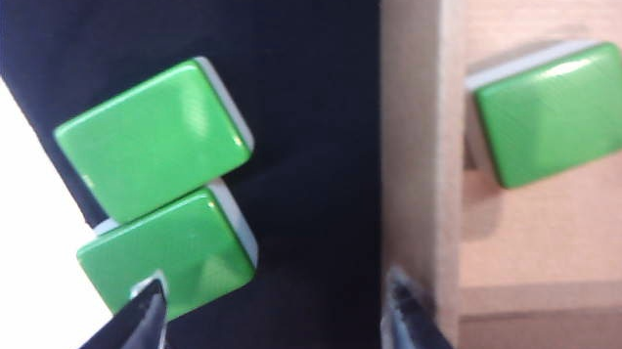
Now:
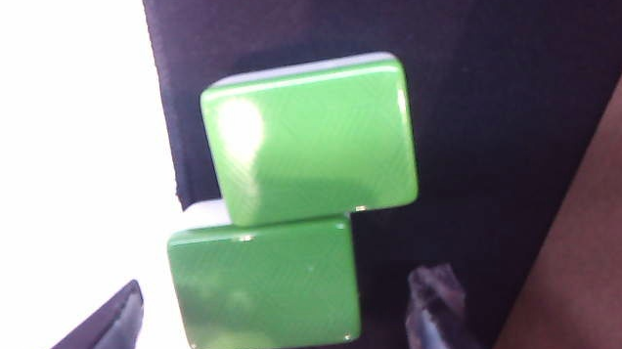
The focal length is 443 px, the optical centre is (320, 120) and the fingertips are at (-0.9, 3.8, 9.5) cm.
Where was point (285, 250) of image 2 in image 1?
[166, 228]
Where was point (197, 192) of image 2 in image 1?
[100, 213]
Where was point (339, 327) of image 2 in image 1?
[234, 274]
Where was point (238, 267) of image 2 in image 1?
[135, 254]
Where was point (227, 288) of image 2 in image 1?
[134, 274]
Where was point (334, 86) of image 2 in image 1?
[150, 93]
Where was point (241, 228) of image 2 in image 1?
[126, 224]
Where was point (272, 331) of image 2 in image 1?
[183, 297]
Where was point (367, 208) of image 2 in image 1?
[217, 176]
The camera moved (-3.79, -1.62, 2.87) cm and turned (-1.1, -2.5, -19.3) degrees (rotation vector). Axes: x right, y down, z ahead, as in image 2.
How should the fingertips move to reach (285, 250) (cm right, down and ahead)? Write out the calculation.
Match in image 1: (166, 228)
Lens distortion: small
With the camera's turn undone = (166, 228) rotated by (1.1, 2.5, 19.3) degrees = (163, 165)
Shift in x = 163 - 285 = -122 px
Pixels from centre = 163 - 320 = -157 px
Depth = (focal length * move right - pixels from centre * move ahead) / shift = (443 * (-3.79) - (-157) * 2.87) / (-122) = (-1678.97 - (-450.59)) / (-122) = -1228.38 / (-122) = 10.1 cm
Right of the camera = (x - centre x) * depth / focal length = (285 - 320) * 10.1 / 443 = -0.8 cm
Down from the camera = (y - centre y) * depth / focal length = (250 - 120) * 10.1 / 443 = 3.0 cm
Offset = (right, down, depth) - fingertips = (-0.8, 3.0, 10.1) - (-0.9, 3.8, 9.5) = (0.1, -0.8, 0.6) cm
Is that point where the fingertips would close? maybe
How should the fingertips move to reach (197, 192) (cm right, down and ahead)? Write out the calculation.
Match in image 1: (100, 213)
Lens distortion: small
With the camera's turn undone = (100, 213) rotated by (1.1, 2.5, 19.3) degrees = (107, 130)
Shift in x = 107 - 197 = -90 px
Pixels from centre = 107 - 320 = -213 px
Depth = (focal length * move right - pixels from centre * move ahead) / shift = (443 * (-3.79) - (-213) * 2.87) / (-90) = (-1678.97 - (-611.31)) / (-90) = -1067.66 / (-90) = 11.9 cm
Right of the camera = (x - centre x) * depth / focal length = (197 - 320) * 11.9 / 443 = -3.3 cm
Down from the camera = (y - centre y) * depth / focal length = (192 - 120) * 11.9 / 443 = 1.9 cm
Offset = (right, down, depth) - fingertips = (-3.3, 1.9, 11.9) - (-0.9, 3.8, 9.5) = (-2.4, -1.9, 2.4) cm
Is that point where the fingertips would close? no
